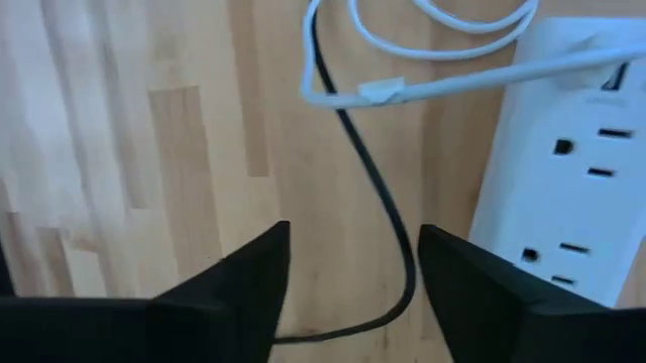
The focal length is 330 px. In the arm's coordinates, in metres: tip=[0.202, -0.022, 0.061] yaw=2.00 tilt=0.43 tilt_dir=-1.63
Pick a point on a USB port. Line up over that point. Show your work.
USB port: pixel (611, 86)
Spot straight below the gripper: (395, 202)
Error right in the picture ≈ 0.073 m
Error up in the picture ≈ 0.050 m
Picture right, in the arm's axes = (cos(yaw), sin(yaw)) = (cos(2.00), sin(2.00)) = (-0.416, 0.909)
Picture up, in the arm's axes = (-sin(yaw), cos(yaw)) = (-0.909, -0.416)
Move = error right × picture right + error up × picture up = 0.073 × (-0.416, 0.909) + 0.050 × (-0.909, -0.416) = (-0.076, 0.046) m
Target = tip + move = (0.202, -0.022) + (-0.076, 0.046) = (0.126, 0.024) m
Distance to move = √((-0.076)² + 0.046²) = 0.089 m
Already lined up (within 0.02 m)? 0.089 ≥ 0.02, so no
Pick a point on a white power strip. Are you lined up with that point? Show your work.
White power strip: pixel (559, 221)
Spot straight below the gripper: (395, 202)
Error right in the picture ≈ 0.065 m
Error up in the picture ≈ 0.005 m (measured parallel to the ground, though from here the point appears below the landing spot)
Picture right, in the arm's axes = (cos(yaw), sin(yaw)) = (cos(2.00), sin(2.00)) = (-0.416, 0.909)
Picture up, in the arm's axes = (-sin(yaw), cos(yaw)) = (-0.909, -0.416)
Move = error right × picture right + error up × picture up = 0.065 × (-0.416, 0.909) + 0.005 × (-0.909, -0.416) = (-0.032, 0.057) m
Target = tip + move = (0.202, -0.022) + (-0.032, 0.057) = (0.170, 0.035) m
Distance to move = √((-0.032)² + 0.057²) = 0.065 m
Lined up (within 0.02 m)? 0.065 ≥ 0.02, so no
